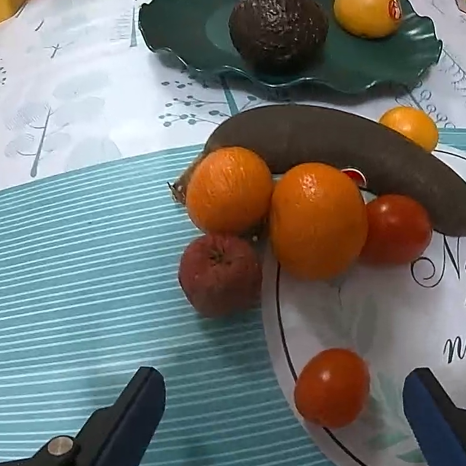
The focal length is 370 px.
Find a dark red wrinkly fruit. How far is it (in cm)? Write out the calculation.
Location: (219, 274)
Edges: (178, 276), (262, 276)
Size in the image = 262 − 178 = 84 px
Physical size ≈ 3.2 cm
Depth = focal length × physical size / size in the image = 370 × 3.2 / 84 = 14.1 cm
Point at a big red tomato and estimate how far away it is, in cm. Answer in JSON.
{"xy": [396, 227], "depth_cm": 14.7}
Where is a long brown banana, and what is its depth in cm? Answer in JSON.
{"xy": [341, 153], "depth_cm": 16.2}
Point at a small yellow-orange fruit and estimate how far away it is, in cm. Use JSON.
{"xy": [409, 126], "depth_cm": 17.4}
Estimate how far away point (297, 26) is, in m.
0.176
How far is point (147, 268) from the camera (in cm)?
15.8
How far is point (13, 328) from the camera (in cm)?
13.9
